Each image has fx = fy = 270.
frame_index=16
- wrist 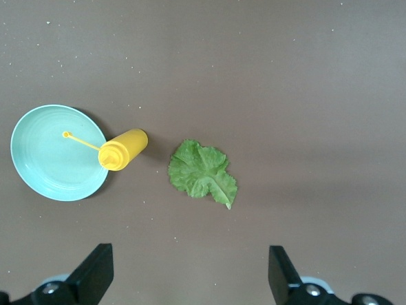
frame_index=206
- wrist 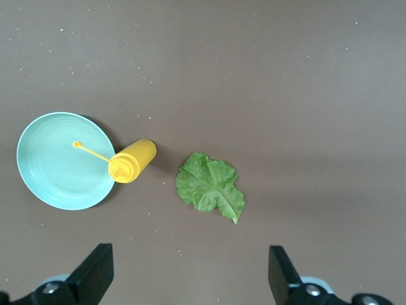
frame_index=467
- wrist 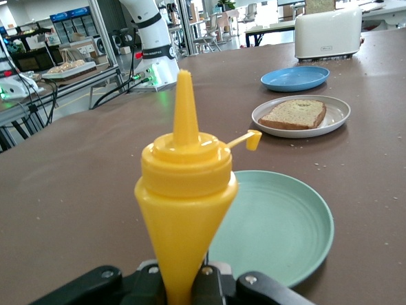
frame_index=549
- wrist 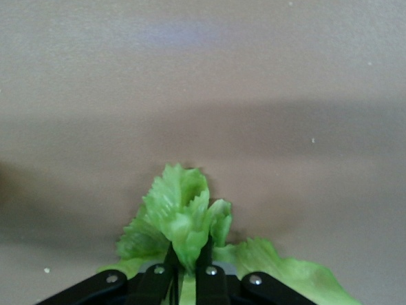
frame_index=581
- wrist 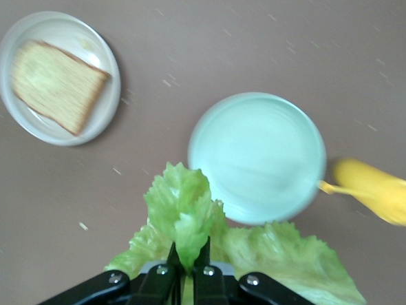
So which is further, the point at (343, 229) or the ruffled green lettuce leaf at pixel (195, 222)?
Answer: point at (343, 229)
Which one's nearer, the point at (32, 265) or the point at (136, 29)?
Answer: point at (136, 29)
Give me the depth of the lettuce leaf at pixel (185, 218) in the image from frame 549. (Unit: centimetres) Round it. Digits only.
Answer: 14
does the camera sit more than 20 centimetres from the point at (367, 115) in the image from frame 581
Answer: Yes.
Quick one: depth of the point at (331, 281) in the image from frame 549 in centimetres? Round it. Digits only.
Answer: 14
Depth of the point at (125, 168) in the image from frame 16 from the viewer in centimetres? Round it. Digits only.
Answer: 56
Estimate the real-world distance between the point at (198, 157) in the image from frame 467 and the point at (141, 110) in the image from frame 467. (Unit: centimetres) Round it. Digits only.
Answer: 79
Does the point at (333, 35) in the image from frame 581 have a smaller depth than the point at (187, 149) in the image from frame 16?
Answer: Yes.
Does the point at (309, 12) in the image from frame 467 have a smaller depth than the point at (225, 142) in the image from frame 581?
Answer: No.
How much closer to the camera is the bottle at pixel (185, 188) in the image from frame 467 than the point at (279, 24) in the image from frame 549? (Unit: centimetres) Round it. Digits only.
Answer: 3
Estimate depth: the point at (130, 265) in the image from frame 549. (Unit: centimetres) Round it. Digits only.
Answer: 15
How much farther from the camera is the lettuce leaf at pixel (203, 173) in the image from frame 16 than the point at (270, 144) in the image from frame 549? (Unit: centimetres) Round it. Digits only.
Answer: 41
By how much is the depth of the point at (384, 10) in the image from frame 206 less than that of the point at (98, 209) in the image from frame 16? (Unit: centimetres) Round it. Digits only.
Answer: 12
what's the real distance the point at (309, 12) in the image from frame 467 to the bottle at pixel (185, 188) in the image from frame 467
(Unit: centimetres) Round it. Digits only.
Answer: 113
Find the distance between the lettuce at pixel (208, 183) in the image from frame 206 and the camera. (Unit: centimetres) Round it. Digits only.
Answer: 54
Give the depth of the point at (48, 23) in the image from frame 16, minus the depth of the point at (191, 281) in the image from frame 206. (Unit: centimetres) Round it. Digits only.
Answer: -9
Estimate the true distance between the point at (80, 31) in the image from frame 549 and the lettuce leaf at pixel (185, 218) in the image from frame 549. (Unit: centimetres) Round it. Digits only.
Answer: 11
